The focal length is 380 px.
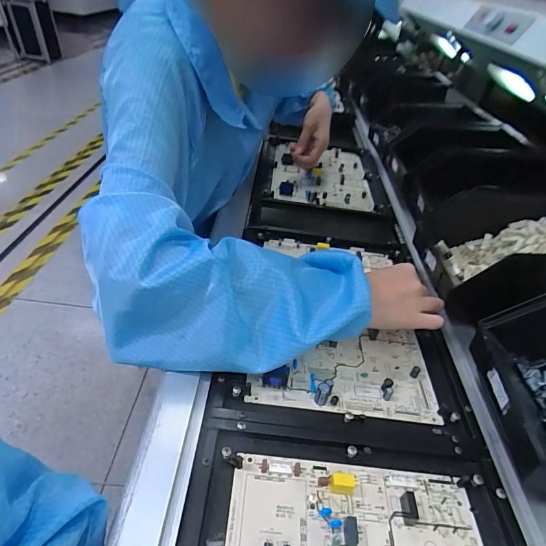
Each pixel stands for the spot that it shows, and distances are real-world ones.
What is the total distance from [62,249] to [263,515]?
1656 mm

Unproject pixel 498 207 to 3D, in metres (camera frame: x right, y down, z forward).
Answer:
(0.315, -0.092, 0.534)

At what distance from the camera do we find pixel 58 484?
27.6 cm

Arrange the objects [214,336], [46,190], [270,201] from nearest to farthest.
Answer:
[214,336]
[270,201]
[46,190]

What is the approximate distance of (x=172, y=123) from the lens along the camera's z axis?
43.0cm

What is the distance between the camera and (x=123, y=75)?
421 mm

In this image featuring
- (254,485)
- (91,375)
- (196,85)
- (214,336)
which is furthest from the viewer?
(91,375)

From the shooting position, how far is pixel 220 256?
34.4 centimetres

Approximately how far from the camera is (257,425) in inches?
13.75

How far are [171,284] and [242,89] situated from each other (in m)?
0.373

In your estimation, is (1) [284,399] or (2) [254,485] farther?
(1) [284,399]

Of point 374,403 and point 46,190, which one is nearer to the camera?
point 374,403

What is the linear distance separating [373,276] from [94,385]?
3.535 ft

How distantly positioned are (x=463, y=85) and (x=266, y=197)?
110.6cm

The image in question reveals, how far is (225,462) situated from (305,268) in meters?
0.203

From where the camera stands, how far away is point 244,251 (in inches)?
15.73

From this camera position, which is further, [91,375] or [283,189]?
[91,375]

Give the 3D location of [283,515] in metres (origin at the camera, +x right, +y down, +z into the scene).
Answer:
(0.008, 0.191, 0.301)

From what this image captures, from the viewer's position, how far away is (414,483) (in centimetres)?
32.9

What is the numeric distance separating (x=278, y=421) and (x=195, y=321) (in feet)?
0.398

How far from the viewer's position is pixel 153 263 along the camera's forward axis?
1.151 ft

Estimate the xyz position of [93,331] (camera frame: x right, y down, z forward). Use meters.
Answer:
(-0.630, 0.206, 1.337)

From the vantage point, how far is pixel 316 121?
714 mm
